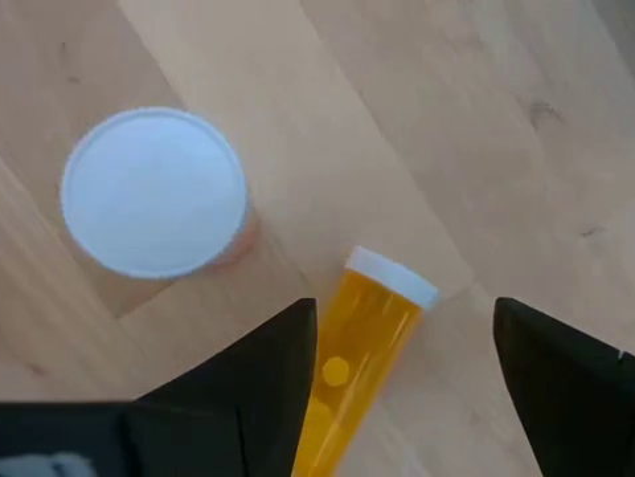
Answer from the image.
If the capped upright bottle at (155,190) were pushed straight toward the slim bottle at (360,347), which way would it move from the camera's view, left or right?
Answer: Right.
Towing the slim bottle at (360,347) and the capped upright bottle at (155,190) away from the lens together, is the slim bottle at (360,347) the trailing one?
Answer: No.
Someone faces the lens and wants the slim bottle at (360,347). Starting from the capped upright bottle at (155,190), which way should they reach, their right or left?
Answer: Left.
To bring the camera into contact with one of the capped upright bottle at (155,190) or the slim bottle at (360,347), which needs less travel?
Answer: The capped upright bottle.
